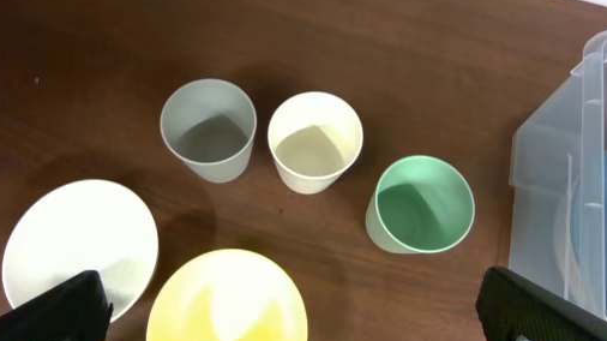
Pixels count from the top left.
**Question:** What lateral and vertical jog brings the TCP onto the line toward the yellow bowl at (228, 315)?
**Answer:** left 5.9 centimetres; down 20.1 centimetres

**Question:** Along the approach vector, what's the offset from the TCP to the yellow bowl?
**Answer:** 16.8 centimetres

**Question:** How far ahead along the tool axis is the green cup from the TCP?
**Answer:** 23.7 centimetres

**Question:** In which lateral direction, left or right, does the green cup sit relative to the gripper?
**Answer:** right

